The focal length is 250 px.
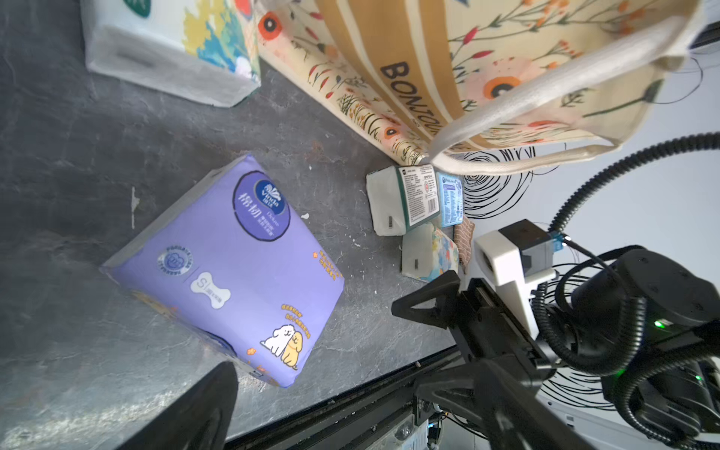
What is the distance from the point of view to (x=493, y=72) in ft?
0.653

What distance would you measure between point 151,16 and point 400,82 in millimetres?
188

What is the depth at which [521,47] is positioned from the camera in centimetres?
17.8

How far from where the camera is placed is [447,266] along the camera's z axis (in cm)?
46.5

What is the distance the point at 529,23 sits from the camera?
0.167m

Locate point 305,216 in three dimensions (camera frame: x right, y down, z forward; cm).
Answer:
(-5.8, -1.2, 28.0)

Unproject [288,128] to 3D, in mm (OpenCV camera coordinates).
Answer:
(-74, -100, 269)

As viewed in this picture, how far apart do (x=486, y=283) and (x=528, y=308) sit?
0.200ft

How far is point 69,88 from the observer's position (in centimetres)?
14.7

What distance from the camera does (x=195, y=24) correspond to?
0.148 m

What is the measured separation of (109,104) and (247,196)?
0.337ft

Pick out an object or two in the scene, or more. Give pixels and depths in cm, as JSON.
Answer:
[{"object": "canvas bag", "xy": [467, 70], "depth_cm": 20.6}]

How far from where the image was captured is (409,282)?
0.472 meters

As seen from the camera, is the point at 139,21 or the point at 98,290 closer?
the point at 139,21

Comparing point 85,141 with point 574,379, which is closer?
point 85,141

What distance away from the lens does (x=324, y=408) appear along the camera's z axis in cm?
28.8

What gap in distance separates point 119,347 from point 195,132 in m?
0.148

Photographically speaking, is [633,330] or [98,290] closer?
[98,290]
